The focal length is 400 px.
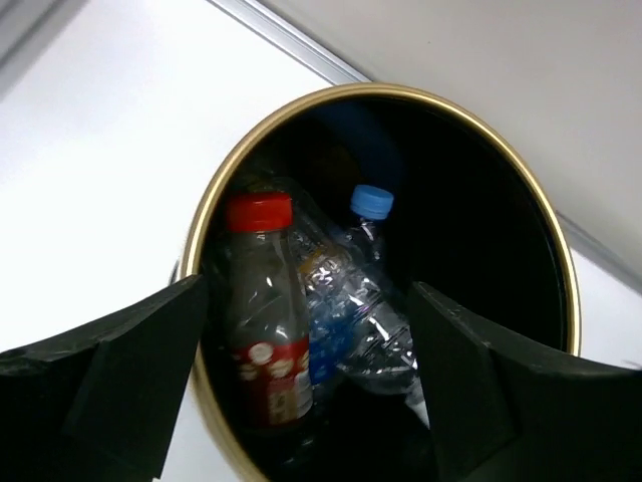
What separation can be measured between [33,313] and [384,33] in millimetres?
479

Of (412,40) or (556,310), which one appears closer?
(556,310)

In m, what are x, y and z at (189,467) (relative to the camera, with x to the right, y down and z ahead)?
(-0.125, 0.210, 0.369)

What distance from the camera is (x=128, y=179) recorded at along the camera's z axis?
0.399m

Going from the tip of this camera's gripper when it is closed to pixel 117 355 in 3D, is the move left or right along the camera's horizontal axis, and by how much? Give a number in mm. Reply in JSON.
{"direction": "left", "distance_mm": 40}

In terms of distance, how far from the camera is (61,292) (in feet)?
1.178

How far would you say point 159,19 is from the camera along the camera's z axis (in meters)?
0.443

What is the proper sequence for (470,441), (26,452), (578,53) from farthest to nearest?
(578,53)
(470,441)
(26,452)

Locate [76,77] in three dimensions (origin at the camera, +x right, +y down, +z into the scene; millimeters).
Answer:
(-250, -171, 399)

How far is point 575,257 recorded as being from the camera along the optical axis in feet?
2.013

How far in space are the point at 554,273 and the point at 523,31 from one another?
0.295 meters

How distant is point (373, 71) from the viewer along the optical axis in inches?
21.14

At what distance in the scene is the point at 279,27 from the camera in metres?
0.501

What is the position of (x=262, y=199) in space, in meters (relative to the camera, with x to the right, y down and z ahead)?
(-0.034, -0.026, 0.227)

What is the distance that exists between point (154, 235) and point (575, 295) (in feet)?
1.188

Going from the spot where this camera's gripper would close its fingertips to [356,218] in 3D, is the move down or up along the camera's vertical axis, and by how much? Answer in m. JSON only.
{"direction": "up", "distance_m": 0.037}

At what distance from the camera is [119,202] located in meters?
0.392

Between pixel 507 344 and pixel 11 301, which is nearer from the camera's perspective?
pixel 507 344

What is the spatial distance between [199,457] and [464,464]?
0.355m

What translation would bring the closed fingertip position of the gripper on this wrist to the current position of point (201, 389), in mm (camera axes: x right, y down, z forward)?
(-40, 39, 2)

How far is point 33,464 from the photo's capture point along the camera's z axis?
0.067 metres

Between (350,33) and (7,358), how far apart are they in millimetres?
525

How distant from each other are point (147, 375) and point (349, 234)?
212mm

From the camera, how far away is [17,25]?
1.293 feet

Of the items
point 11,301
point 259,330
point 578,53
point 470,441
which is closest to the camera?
point 470,441

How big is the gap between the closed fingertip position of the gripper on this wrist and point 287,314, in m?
0.093

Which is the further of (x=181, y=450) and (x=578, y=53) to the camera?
(x=578, y=53)
